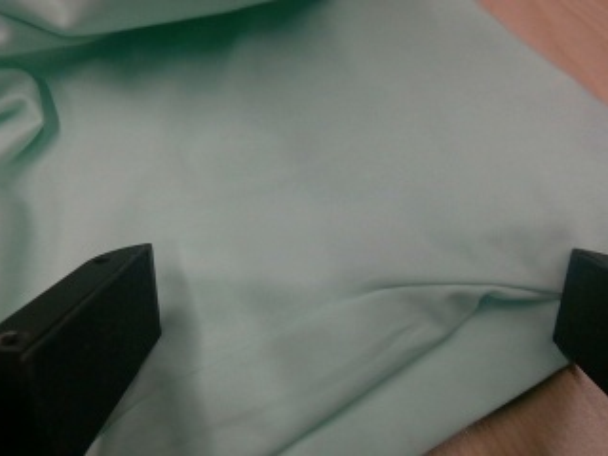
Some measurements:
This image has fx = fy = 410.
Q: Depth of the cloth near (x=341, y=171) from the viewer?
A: 3.9 inches
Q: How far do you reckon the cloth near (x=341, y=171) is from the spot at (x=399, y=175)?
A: 0.6 inches
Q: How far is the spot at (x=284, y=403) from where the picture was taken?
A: 3.0 inches
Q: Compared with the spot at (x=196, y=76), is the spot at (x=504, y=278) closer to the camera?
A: yes
